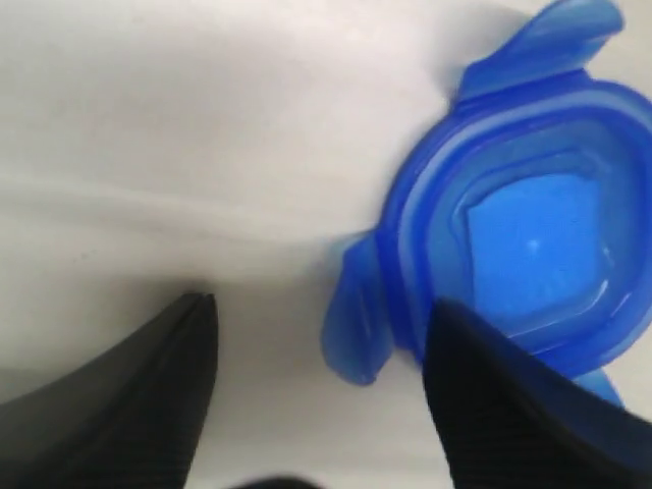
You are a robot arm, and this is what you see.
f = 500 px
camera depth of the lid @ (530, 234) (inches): 5.4
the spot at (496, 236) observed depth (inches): 5.3
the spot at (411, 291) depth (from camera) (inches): 5.2
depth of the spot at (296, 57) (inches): 4.4
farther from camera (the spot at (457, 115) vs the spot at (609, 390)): spot at (609, 390)
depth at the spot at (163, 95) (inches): 4.2
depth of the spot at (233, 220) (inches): 4.7
